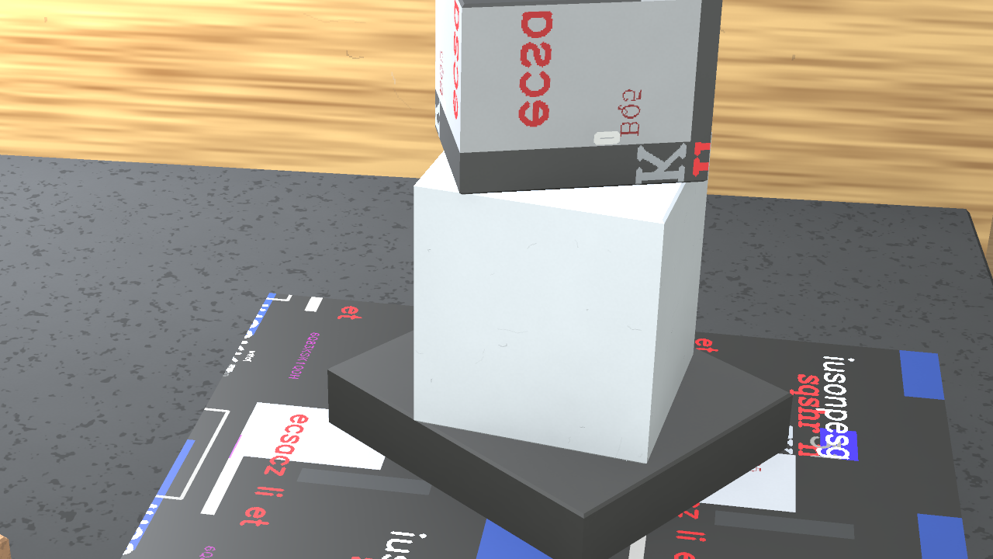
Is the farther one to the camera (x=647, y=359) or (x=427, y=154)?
(x=427, y=154)

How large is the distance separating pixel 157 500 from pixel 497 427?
10.3 centimetres

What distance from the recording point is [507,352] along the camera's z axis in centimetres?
49.9

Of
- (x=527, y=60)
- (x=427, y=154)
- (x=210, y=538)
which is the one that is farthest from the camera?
(x=427, y=154)

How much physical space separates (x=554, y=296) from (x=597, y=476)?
53 millimetres

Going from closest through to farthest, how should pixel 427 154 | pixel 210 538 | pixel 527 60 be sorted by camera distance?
pixel 527 60 → pixel 210 538 → pixel 427 154

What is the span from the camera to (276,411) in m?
0.563

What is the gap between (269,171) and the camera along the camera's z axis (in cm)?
79.3

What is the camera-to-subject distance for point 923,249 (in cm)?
73.7

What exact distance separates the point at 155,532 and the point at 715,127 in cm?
35.4

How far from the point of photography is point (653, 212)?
47.1 cm

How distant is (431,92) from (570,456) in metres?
0.300

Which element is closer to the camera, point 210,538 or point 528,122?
point 528,122

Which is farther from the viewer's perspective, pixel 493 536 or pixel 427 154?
pixel 427 154

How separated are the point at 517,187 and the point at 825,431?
0.482ft

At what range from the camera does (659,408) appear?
0.509 m

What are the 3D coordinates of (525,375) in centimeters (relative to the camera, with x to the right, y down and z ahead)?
(0.8, 2.7, 50.1)

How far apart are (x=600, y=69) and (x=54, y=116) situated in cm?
39.6

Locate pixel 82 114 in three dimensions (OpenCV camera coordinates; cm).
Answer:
(-18.6, -7.4, 79.0)

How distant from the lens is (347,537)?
50.4cm

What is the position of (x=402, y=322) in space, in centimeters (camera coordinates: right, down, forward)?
(-3.3, 1.5, 61.6)

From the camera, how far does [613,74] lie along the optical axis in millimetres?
468

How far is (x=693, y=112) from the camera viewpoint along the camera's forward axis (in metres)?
0.478
